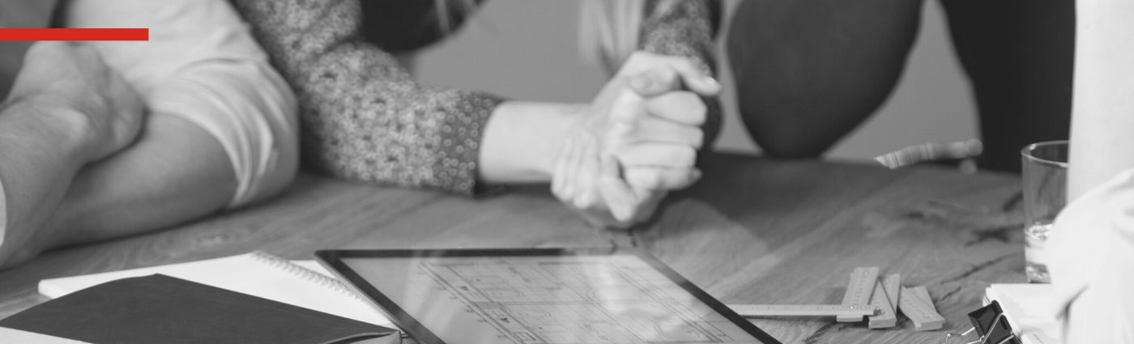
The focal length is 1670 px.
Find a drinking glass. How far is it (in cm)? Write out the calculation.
Pixel: (1042, 201)
Endpoints: (1033, 282), (1048, 142)
Size in the image = √((1048 - 1033)² + (282 - 142)²) = 141 px
Real size ≈ 11.0 cm
Distance = focal length × real size / size in the image = 1670 × 11.0 / 141 = 130.3 cm
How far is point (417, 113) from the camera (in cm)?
168.7
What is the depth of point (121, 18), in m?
1.612
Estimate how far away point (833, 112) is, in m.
1.861
